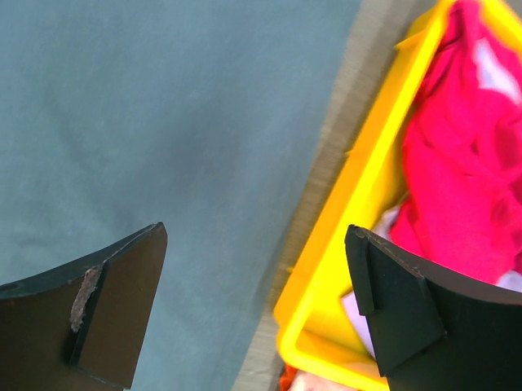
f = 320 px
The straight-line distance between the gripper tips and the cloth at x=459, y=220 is 23 centimetres.
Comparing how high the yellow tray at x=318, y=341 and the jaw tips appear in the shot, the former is lower.
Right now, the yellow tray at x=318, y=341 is 20 centimetres from the gripper tips.
